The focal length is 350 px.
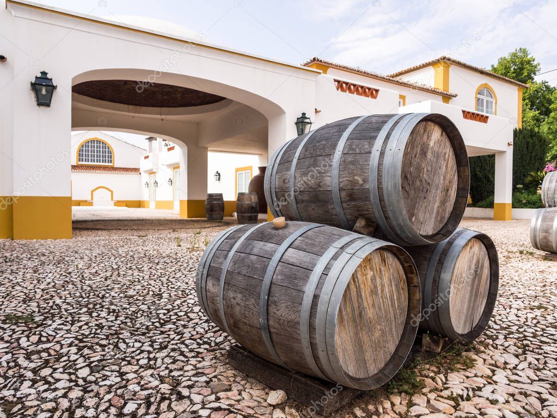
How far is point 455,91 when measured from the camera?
16438 mm

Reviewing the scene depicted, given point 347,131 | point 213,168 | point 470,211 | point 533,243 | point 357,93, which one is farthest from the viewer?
point 213,168

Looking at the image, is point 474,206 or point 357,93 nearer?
point 357,93

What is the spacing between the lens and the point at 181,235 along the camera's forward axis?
23.7 ft

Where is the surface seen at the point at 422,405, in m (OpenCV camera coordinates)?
(0.62, 0.85, 1.50)

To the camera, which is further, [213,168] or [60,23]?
[213,168]

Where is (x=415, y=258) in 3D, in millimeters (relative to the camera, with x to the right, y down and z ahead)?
(749, 272, 1890)

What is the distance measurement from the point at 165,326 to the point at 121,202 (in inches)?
1169

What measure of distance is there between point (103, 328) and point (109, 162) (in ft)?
106

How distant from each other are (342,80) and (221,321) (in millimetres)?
8355

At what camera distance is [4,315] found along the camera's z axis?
2.42 m

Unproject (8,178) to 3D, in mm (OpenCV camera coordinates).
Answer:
(-4502, -503, 5773)

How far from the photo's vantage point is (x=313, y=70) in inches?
321

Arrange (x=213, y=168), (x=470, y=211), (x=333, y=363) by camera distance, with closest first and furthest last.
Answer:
(x=333, y=363), (x=470, y=211), (x=213, y=168)

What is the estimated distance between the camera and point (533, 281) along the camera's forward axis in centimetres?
374

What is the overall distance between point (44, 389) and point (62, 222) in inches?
207

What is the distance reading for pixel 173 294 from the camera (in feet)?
9.99

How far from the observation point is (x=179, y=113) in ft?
37.7

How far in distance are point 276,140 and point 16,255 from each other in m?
5.57

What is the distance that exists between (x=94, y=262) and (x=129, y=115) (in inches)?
335

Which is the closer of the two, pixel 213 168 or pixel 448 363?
pixel 448 363

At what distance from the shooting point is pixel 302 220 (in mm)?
2084

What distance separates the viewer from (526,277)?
3914 mm
